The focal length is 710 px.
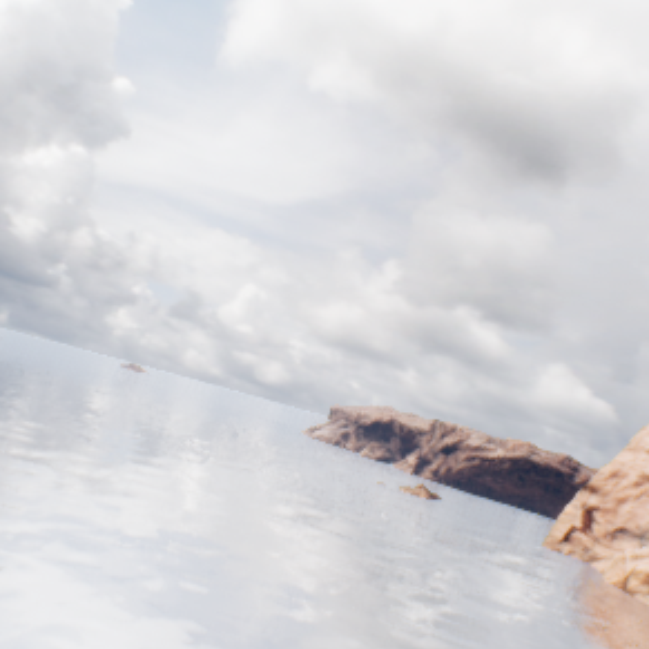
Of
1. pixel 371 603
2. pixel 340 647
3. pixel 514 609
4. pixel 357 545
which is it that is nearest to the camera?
pixel 340 647

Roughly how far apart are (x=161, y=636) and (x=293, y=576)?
20382mm

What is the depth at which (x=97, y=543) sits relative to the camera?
49.4 meters

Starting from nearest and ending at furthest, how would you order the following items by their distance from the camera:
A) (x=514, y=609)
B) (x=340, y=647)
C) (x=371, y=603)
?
(x=340, y=647) → (x=371, y=603) → (x=514, y=609)

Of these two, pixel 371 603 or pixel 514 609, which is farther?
pixel 514 609

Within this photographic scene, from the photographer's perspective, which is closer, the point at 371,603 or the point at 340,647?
the point at 340,647

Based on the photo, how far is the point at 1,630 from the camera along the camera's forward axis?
32.0m

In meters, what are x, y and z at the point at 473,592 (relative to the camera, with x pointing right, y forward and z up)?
(13.20, 69.85, -24.63)

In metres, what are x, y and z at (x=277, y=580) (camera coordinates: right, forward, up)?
(-3.85, 53.66, -18.70)

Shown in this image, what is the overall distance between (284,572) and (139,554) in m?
12.3

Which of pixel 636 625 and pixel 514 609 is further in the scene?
pixel 636 625

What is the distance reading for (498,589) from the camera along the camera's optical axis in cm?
7464

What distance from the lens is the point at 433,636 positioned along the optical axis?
51.6 metres

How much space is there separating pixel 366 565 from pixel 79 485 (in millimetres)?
27477

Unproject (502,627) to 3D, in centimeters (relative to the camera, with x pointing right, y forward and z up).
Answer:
(1353, 6002, -2380)

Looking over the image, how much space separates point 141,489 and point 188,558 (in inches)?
841

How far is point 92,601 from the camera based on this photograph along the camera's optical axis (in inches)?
1526

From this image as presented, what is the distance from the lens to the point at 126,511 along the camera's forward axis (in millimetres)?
60671

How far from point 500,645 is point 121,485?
3746 centimetres

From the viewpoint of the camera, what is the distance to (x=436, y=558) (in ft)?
267

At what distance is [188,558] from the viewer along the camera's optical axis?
172 feet

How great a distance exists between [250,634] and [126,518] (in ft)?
69.5

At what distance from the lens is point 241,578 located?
51527 millimetres
